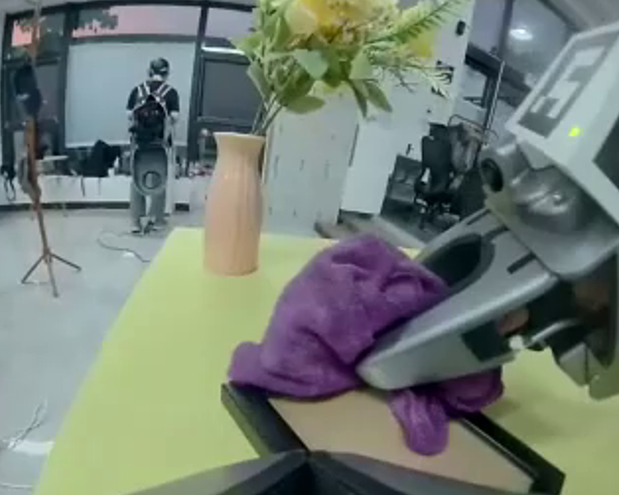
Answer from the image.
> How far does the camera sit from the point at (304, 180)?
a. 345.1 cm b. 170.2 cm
a.
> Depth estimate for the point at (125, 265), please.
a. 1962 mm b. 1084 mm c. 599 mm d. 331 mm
a.
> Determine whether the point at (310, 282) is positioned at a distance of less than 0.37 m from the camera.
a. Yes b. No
a.
